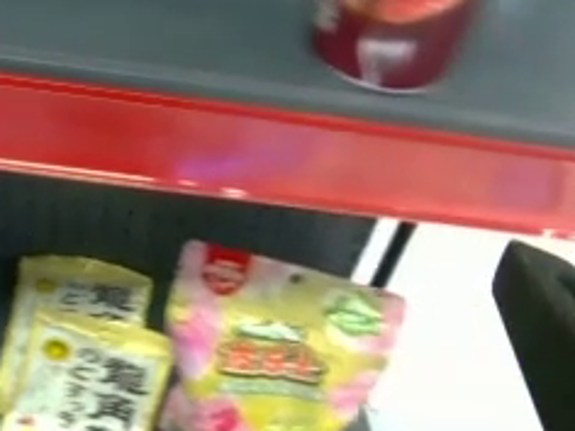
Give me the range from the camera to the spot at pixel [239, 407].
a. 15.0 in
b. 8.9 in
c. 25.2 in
c. 25.2 in
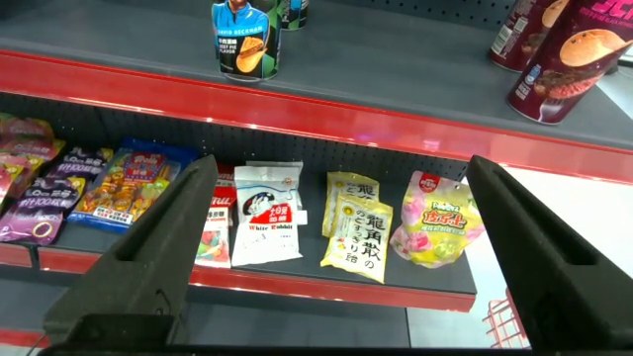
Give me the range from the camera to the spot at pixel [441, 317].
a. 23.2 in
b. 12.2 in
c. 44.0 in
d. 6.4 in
c. 44.0 in
